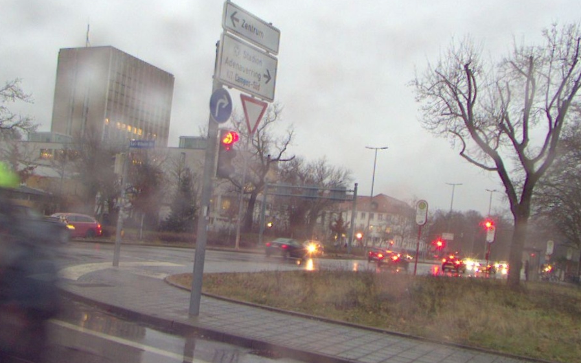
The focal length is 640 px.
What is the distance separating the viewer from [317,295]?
14.3 m

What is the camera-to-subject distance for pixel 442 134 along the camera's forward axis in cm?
2686

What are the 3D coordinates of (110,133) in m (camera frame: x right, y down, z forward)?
(-19.61, -4.99, 68.50)

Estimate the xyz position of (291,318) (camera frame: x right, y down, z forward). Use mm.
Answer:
(-7, 2459, 11796)

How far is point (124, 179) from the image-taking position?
17686mm

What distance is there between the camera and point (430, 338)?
1114 centimetres

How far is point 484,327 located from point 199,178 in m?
6.08

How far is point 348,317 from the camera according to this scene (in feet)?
40.1

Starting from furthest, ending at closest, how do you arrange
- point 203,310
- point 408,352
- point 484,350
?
point 203,310
point 484,350
point 408,352

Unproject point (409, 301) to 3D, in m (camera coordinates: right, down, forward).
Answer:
(2.67, 2.66, 14.80)

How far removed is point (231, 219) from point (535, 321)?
55476 mm

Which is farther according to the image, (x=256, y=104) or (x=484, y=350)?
(x=256, y=104)

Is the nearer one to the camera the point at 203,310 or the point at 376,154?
the point at 203,310

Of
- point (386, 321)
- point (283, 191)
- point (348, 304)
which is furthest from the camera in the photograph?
point (283, 191)

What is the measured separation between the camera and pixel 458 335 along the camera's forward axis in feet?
37.1

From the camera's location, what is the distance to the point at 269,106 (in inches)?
472

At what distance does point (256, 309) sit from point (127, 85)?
470cm

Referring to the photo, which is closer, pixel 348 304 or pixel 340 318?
pixel 340 318

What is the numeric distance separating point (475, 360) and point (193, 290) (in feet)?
20.8

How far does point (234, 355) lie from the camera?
8.39 metres

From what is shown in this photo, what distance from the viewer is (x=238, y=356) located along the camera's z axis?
8.39 m

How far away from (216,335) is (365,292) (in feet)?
24.9

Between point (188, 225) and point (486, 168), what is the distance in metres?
54.3
